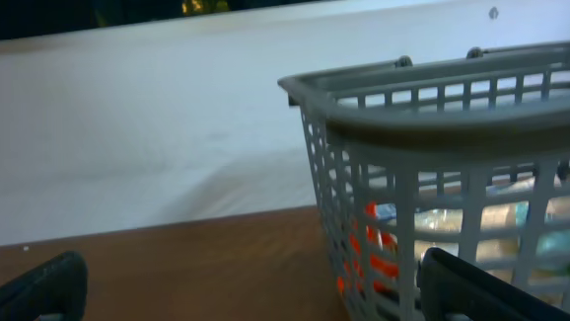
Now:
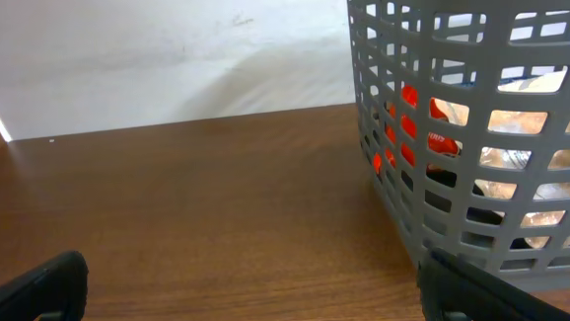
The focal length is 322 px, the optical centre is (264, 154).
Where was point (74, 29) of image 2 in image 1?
[63, 143]
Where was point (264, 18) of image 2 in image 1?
[238, 133]
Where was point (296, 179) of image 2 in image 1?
[269, 291]
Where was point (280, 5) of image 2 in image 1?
[252, 123]
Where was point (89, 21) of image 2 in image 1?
[77, 137]
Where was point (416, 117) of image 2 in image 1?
[360, 264]
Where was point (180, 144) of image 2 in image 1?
[158, 252]
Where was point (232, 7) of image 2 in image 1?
[209, 125]
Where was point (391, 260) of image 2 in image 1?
out of view
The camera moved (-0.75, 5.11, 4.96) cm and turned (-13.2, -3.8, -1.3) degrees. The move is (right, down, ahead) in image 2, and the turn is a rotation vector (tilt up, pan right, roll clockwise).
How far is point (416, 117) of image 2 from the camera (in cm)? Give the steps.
Same point in image 1: (360, 264)
Lens distortion: small
Without the rotation = (360, 264) rotated by (13.2, 3.8, 1.3) degrees = (377, 190)
Disparity in y = 190 − 117 = 73 px
Pixels from centre = 190 − 154 = 36 px
Depth = (focal length × move down − pixels from centre × move ahead) / disparity = (322 × 5.11 − 36 × 4.96) / 73 = (1645.42 − 178.56) / 73 = 1466.86 / 73 = 20.1 cm
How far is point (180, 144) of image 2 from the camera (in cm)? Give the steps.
Same point in image 1: (158, 252)
Lens distortion: small
Without the rotation = (158, 252) rotated by (13.2, 3.8, 1.3) degrees = (184, 172)
Disparity in y = 172 − 144 = 28 px
Pixels from centre = 172 − 154 = 18 px
Depth = (focal length × move down − pixels from centre × move ahead) / disparity = (322 × 5.11 − 18 × 4.96) / 28 = (1645.42 − 89.28) / 28 = 1556.14 / 28 = 55.6 cm
